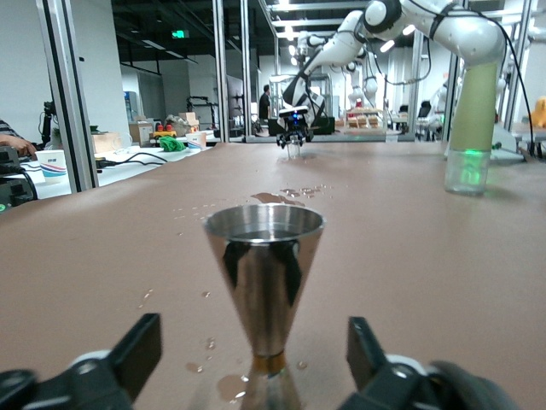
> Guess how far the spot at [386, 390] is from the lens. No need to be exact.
Approx. 9 cm
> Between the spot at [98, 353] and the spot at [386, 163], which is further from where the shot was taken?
The spot at [386, 163]
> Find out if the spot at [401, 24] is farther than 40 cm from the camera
Yes
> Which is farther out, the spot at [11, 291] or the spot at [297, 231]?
The spot at [11, 291]
